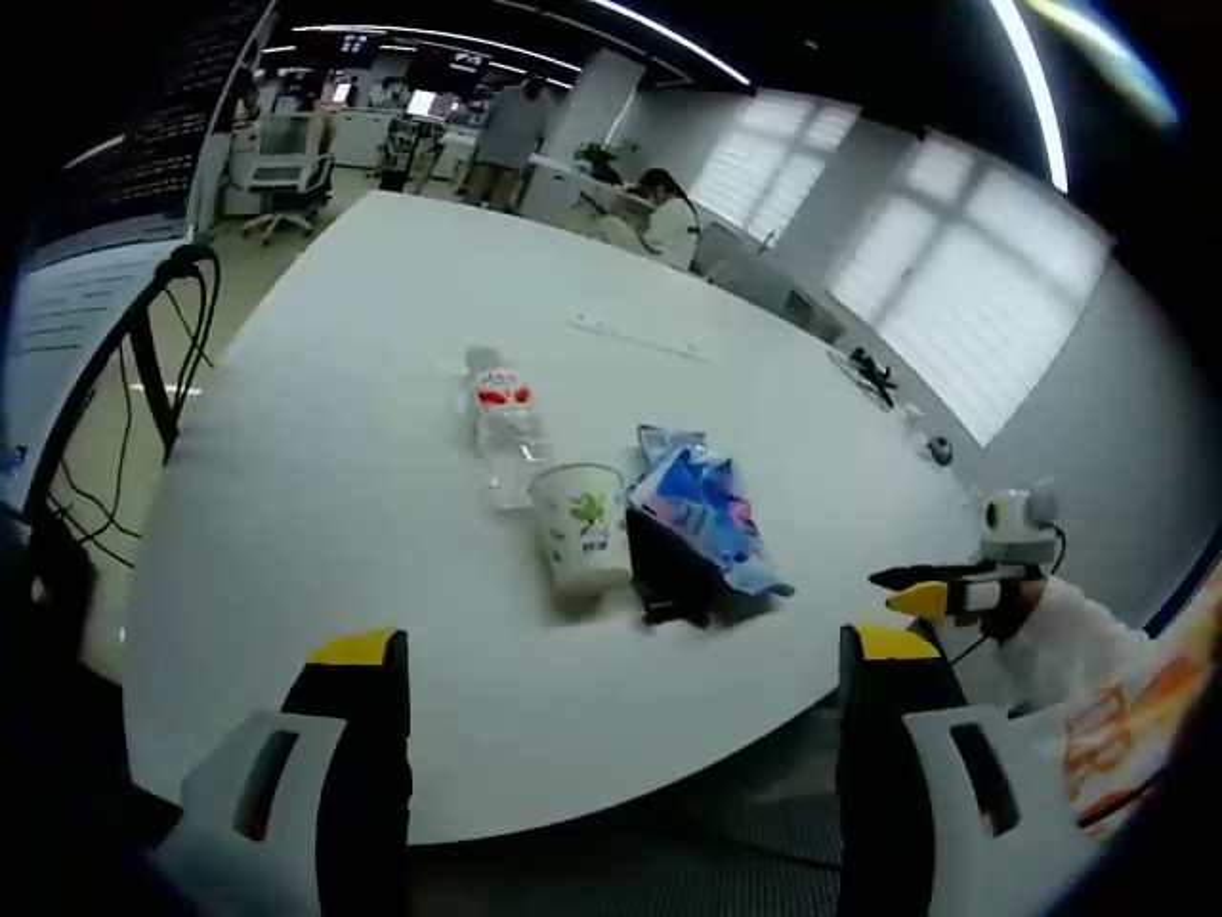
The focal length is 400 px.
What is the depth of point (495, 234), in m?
0.78
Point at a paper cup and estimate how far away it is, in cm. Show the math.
Location: (575, 497)
Edges: (538, 533), (624, 526)
Size in pixels = sqrt((624 - 538)**2 + (533 - 526)**2) = 86 px
Real size ~ 6.0 cm
Distance = focal length * real size / size in pixels = 400 * 6.0 / 86 = 27.9 cm
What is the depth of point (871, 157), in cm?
219.3
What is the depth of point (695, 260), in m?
2.39
